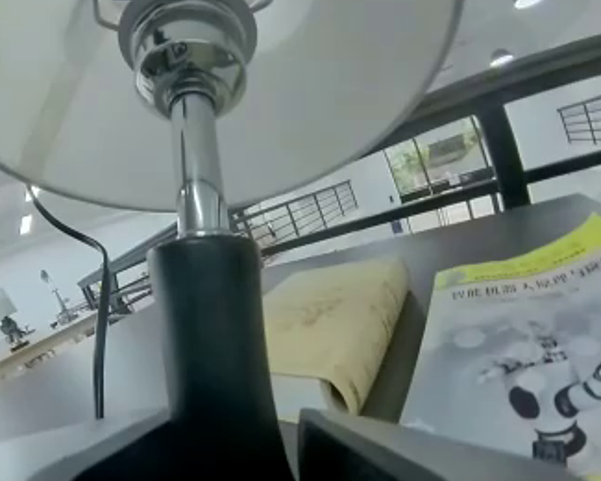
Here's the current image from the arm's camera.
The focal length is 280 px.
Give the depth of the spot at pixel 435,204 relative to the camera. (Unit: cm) Maybe 68.3 cm.
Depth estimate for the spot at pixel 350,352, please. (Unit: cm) It's about 18.0 cm away.
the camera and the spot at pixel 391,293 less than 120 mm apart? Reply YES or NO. NO.
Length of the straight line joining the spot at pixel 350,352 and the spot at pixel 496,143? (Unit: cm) Best guess: 60.6 cm.
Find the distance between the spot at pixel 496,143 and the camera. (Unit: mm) Somewhere near 548 mm.
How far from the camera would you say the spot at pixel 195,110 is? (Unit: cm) The spot at pixel 195,110 sits about 9.7 cm away.
